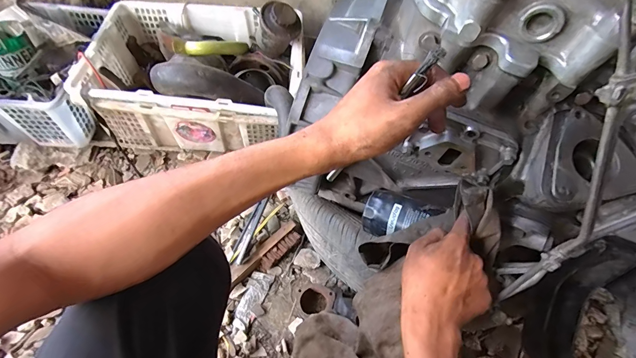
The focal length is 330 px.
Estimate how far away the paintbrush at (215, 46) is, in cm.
75.0
